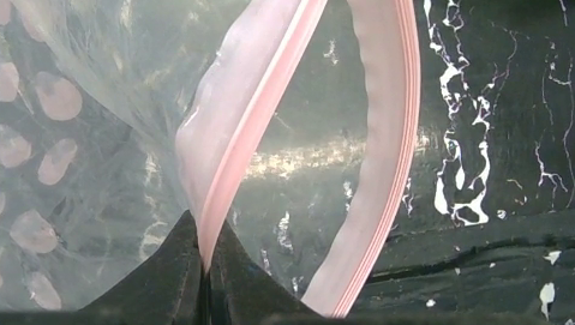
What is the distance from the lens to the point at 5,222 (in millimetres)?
320

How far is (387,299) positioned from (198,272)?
306 millimetres

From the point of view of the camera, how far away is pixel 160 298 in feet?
0.274

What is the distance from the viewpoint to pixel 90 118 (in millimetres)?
327

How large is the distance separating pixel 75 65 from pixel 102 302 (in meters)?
0.272

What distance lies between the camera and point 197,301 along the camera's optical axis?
3.84 inches

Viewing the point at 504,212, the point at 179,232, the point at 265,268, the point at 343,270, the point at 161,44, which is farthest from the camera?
the point at 504,212

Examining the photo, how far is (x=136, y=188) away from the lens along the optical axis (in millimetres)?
342

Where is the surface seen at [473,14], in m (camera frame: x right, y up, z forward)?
(0.120, 0.097, 0.358)

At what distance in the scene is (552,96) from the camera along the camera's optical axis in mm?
382

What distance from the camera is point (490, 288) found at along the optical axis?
1.327 ft

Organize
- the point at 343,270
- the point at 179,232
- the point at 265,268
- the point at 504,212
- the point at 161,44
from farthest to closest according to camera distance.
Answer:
the point at 504,212, the point at 265,268, the point at 161,44, the point at 343,270, the point at 179,232

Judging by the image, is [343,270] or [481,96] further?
[481,96]

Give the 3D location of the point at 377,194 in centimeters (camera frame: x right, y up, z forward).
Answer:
(2.7, -1.0, 16.6)

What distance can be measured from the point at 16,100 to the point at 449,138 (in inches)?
11.38

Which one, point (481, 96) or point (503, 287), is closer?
point (481, 96)

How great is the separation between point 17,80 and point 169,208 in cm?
12.9

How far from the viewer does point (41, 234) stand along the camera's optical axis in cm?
33.0

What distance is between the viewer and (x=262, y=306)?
82mm

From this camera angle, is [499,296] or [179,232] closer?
[179,232]

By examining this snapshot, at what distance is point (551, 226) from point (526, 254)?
2.7 centimetres

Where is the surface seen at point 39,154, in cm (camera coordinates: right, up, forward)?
(-16.2, 0.6, 32.0)

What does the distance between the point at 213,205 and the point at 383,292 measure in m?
0.298
